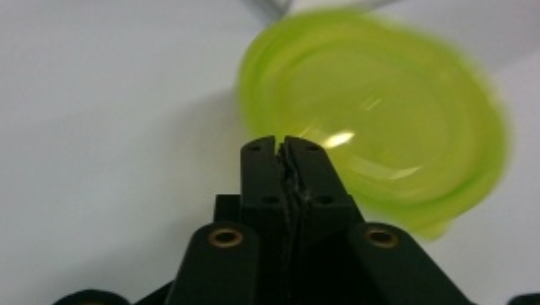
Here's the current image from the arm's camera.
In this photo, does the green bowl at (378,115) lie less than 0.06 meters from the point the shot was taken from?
No
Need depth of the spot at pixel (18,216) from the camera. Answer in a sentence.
The distance between the lens and the spot at pixel (18,216) is 0.170 meters.
